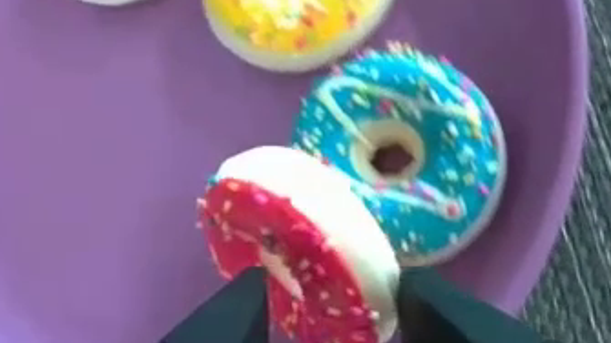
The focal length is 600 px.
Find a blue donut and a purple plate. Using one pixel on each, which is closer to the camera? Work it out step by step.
Blue donut: at (394, 101), depth ≈ 12.6 cm
Purple plate: at (42, 115), depth ≈ 17.2 cm
Comparison: 12.6 < 17.2
Closer to the camera: blue donut
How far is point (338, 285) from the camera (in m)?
0.10
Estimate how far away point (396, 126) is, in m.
0.13
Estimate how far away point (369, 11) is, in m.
0.14
